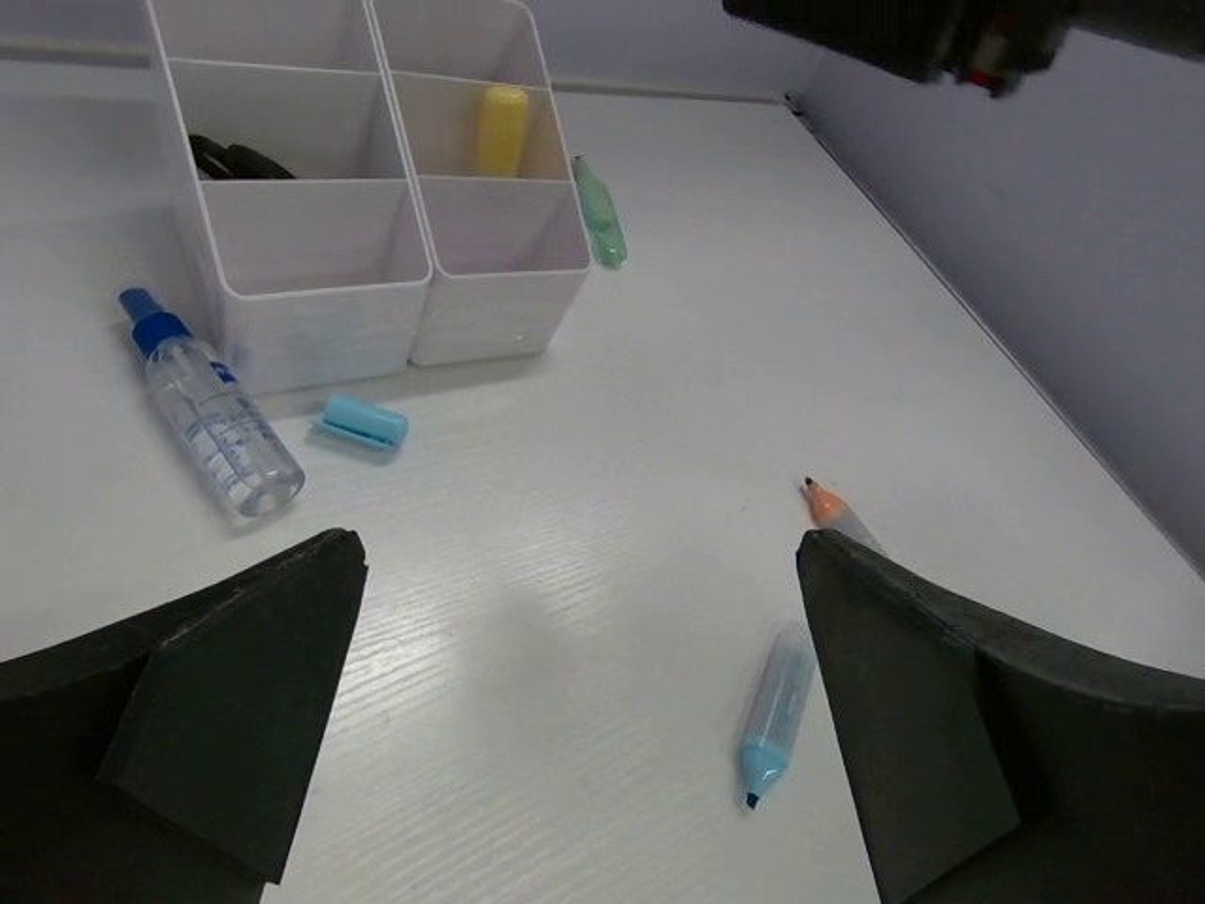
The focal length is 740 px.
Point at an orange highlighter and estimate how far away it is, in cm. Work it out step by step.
Pixel: (831, 513)
Edge pixels: (805, 496), (878, 542)
Size in the image = √((878 − 805)² + (542 − 496)²) = 86 px
Actual size ≈ 5.2 cm
Distance = focal length × actual size / size in the image = 740 × 5.2 / 86 = 44.7 cm
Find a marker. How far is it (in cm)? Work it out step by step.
Pixel: (767, 742)
Edge pixels: (752, 709), (799, 723)
Size in the image = √((799 − 752)² + (723 − 709)²) = 49 px
Actual size ≈ 2.5 cm
Distance = focal length × actual size / size in the image = 740 × 2.5 / 49 = 37.8 cm
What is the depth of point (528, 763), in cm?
31.2
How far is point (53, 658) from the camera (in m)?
0.083
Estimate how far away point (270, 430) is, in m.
0.325
